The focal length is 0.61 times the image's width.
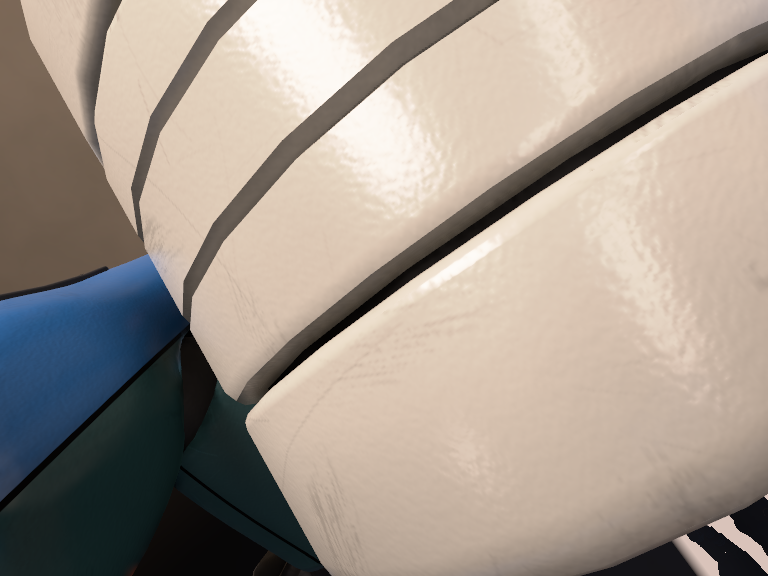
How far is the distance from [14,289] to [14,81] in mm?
888

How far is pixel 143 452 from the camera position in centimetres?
6.4

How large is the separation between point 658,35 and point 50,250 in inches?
99.35

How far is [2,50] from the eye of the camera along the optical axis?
1.677 m

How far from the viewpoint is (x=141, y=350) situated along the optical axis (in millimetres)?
70

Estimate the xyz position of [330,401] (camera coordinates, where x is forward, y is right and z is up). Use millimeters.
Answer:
(30, -3, -7)

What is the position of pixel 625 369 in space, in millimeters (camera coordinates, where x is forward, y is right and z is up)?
(23, 12, -4)

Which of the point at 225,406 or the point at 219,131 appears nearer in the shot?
the point at 219,131

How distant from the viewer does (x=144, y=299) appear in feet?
0.263

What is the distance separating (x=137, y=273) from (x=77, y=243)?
240.7cm

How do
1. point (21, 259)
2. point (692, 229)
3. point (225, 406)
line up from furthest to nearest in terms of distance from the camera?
point (21, 259) → point (225, 406) → point (692, 229)

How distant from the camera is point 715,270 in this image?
0.074 feet

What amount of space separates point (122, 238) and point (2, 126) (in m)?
0.590

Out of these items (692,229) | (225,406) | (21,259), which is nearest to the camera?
(692,229)

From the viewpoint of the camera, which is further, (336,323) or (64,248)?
(64,248)

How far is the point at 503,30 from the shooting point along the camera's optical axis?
0.025 metres

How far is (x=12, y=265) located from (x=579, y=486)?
2582 mm

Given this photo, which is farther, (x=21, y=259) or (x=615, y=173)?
(x=21, y=259)

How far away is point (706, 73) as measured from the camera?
0.028 meters

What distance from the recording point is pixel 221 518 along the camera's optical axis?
84 mm

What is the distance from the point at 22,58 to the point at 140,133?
7.419 feet

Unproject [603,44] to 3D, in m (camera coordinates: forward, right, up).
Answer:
(0.024, 0.011, 0.013)

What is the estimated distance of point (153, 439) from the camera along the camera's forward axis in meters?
0.066
